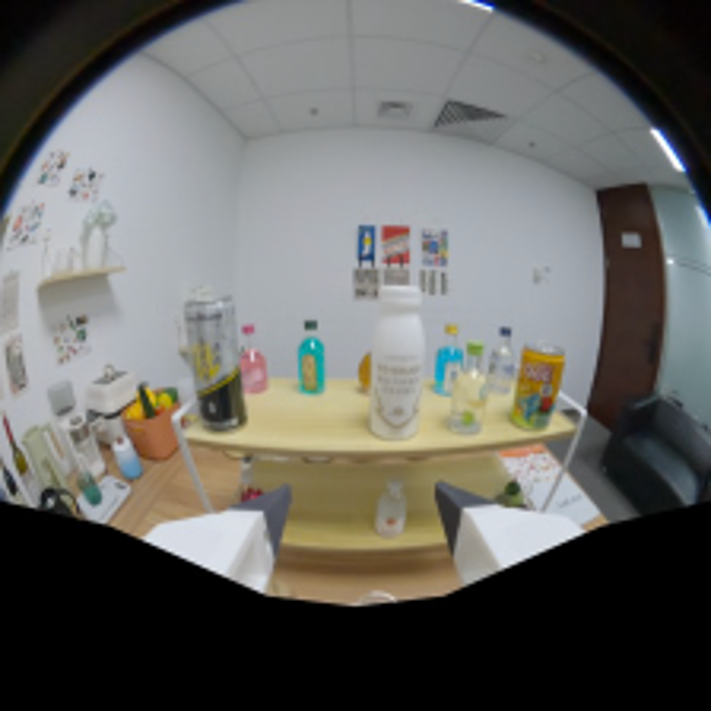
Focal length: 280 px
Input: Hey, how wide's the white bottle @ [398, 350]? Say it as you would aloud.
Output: five centimetres
